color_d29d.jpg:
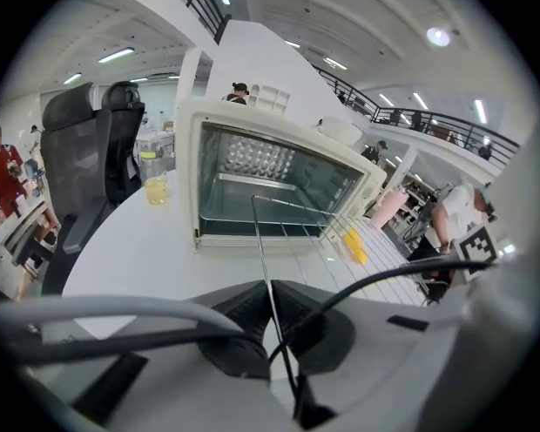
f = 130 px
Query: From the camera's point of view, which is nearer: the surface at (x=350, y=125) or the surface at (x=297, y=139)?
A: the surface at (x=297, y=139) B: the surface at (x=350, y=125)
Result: A
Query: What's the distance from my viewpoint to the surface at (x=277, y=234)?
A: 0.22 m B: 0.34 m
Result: B
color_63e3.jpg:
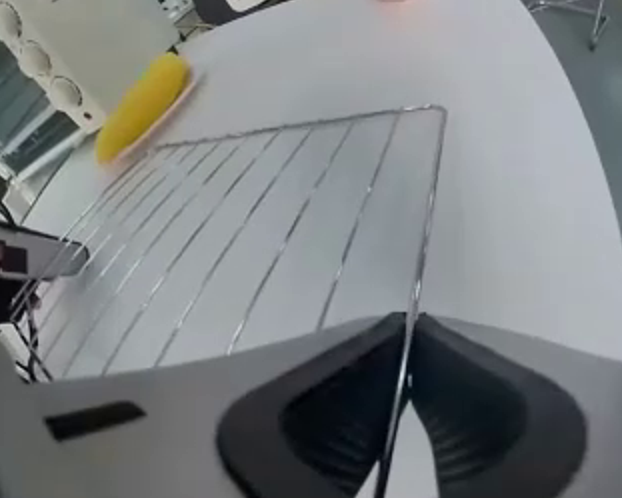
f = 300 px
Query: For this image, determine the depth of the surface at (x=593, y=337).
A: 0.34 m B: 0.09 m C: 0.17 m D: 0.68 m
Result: B
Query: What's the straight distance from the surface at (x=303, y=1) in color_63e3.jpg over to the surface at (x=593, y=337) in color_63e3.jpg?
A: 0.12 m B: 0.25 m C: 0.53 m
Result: C
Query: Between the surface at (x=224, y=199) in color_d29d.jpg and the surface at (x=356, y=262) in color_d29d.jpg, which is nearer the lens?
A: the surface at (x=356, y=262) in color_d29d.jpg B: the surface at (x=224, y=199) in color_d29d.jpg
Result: B
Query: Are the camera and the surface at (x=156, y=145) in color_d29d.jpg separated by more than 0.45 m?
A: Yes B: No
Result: B
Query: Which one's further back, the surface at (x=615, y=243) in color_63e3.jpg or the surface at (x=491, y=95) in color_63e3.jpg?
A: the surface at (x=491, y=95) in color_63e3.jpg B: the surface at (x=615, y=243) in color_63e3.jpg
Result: A
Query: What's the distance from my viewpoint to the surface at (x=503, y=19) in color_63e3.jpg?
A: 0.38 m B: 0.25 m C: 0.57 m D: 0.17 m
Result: D
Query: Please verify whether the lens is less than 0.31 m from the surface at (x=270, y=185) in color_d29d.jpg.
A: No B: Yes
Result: A
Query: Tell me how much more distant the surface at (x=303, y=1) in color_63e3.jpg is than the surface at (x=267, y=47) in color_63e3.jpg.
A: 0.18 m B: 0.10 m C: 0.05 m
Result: C
